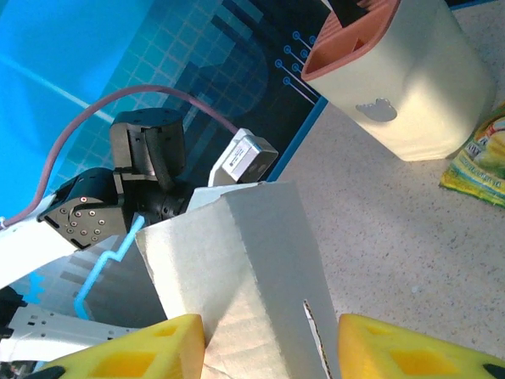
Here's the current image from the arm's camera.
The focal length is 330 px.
In this image, the snack packet located at (493, 169) sits on the gripper's right.
The TCP reaches the paper box located at (236, 263) after a tool-frame translation of 9 mm to the left, 19 mm up and 5 mm forward.
Moving straight along its axis, the tool tip reaches the level of the snack packet located at (493, 169) after 261 mm.
